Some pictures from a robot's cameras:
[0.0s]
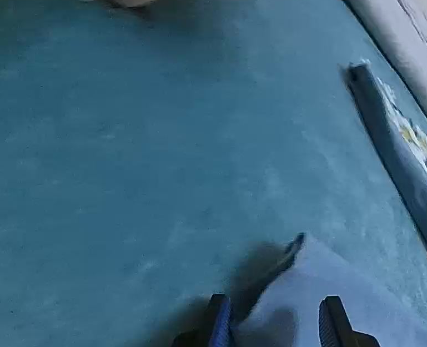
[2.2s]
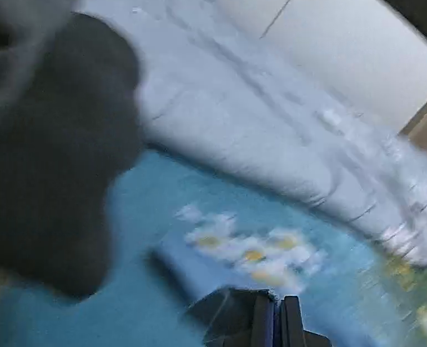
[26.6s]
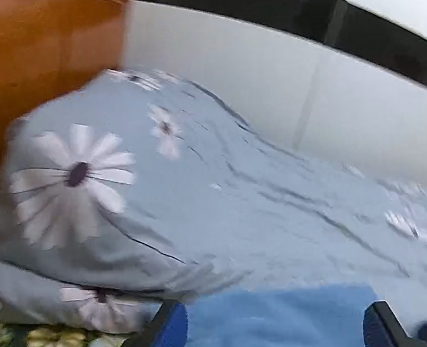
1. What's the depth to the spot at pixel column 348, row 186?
Depth: 50.2 inches.
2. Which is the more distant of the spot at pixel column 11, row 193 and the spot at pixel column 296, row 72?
Looks like the spot at pixel column 296, row 72.
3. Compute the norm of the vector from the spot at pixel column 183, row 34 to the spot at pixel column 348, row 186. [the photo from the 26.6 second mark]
About 42.7 inches, straight-line.
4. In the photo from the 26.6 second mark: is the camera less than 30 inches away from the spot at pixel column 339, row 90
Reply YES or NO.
NO
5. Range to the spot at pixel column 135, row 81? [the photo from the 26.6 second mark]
37.6 inches from the camera.
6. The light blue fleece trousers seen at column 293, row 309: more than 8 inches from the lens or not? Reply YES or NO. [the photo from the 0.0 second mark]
NO
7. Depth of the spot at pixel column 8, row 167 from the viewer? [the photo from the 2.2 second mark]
4.9 inches or so.
